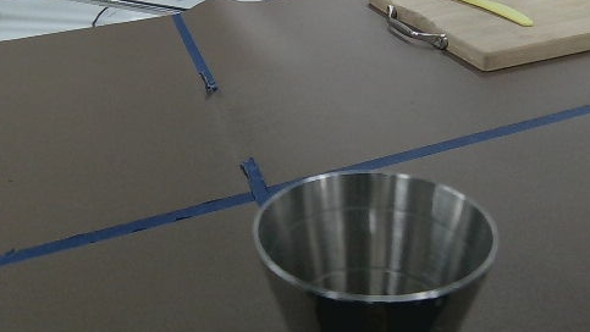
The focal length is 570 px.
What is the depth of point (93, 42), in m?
0.603
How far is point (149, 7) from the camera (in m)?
0.942
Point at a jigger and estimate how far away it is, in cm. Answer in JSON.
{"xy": [378, 259], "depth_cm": 21.6}
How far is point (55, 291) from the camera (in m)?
0.274
